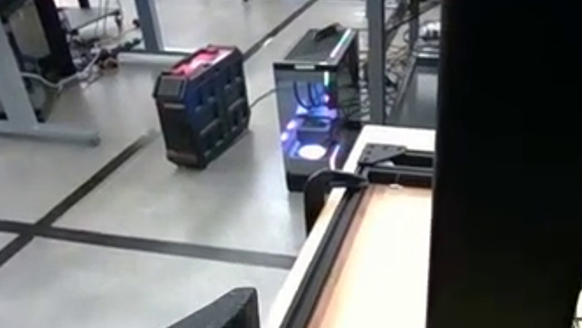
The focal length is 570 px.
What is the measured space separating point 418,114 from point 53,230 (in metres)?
1.54

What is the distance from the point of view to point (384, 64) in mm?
2055

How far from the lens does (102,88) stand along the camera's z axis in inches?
138.00

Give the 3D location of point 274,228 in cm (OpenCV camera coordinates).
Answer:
(-5.3, 23.7, 208.6)

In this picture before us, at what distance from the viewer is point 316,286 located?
1.894 feet

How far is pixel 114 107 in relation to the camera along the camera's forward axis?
10.595 feet

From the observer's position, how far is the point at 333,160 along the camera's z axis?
225.4 cm

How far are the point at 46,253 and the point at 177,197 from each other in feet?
1.64

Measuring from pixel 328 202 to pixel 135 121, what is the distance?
2.47m

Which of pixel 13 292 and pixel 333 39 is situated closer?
pixel 13 292

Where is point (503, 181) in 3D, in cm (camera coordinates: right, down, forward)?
(2.4, 0.2, 6.2)

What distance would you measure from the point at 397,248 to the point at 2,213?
7.020ft

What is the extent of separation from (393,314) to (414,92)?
7.516ft

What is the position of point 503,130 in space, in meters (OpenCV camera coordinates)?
(0.023, -0.004, 0.060)

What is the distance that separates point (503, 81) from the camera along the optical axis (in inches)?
2.27

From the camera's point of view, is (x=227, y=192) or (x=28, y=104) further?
(x=28, y=104)

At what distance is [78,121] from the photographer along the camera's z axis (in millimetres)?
3124

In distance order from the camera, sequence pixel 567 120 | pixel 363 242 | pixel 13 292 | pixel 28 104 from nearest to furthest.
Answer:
pixel 567 120 < pixel 363 242 < pixel 13 292 < pixel 28 104

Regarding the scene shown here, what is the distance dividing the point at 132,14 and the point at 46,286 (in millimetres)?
2810

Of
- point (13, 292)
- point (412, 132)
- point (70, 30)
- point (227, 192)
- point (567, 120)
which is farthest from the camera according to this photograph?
point (70, 30)

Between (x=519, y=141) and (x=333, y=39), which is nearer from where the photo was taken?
(x=519, y=141)

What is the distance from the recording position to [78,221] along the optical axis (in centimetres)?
226.9

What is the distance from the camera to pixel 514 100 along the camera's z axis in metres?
0.06
